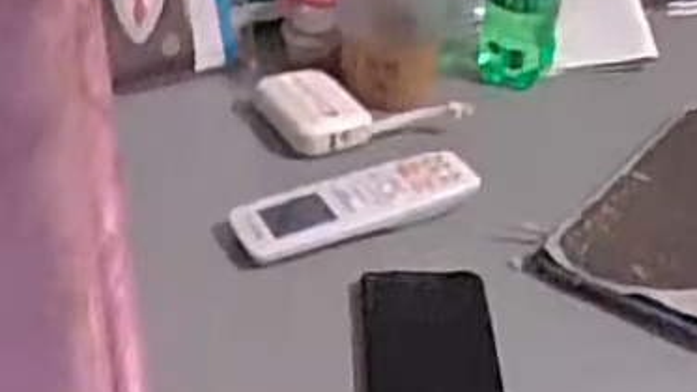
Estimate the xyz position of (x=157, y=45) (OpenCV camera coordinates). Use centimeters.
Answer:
(-14.0, -11.2, 93.7)

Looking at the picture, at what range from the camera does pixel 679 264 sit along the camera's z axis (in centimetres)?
75.6

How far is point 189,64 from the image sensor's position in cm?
95.6

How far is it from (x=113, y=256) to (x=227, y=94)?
1.631ft

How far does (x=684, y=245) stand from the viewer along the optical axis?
77.2 centimetres

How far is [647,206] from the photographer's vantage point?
2.688 ft

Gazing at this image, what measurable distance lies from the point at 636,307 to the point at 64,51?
0.440 m

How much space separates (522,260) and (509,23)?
24.5 cm

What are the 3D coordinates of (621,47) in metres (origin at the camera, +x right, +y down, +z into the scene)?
(0.228, -0.125, 1.015)

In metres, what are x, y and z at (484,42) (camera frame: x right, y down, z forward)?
(0.107, -0.121, 0.964)

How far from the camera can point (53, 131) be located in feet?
1.267

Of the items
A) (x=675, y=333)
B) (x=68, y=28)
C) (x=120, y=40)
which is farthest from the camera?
(x=120, y=40)

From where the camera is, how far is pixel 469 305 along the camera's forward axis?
722 millimetres

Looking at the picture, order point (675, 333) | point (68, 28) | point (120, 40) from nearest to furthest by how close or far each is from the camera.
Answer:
1. point (68, 28)
2. point (675, 333)
3. point (120, 40)

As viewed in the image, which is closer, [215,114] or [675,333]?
[675,333]

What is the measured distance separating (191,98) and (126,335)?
48.3 centimetres

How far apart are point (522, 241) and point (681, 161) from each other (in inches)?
6.52

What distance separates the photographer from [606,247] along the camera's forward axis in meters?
0.770

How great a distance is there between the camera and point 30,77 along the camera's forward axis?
0.370 meters

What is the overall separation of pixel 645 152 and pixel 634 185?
0.156 feet

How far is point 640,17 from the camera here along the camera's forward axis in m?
1.031

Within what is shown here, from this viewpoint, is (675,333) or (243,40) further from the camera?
(243,40)
